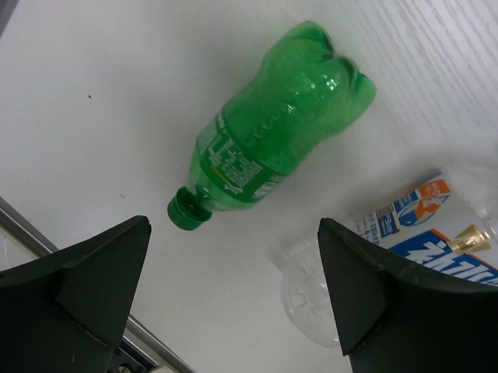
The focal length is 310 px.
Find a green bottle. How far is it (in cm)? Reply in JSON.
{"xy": [308, 92], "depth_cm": 15.5}
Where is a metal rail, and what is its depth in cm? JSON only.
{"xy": [19, 228], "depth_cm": 35.1}
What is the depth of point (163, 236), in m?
0.30
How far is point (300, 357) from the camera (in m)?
0.34
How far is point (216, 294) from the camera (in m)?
0.32
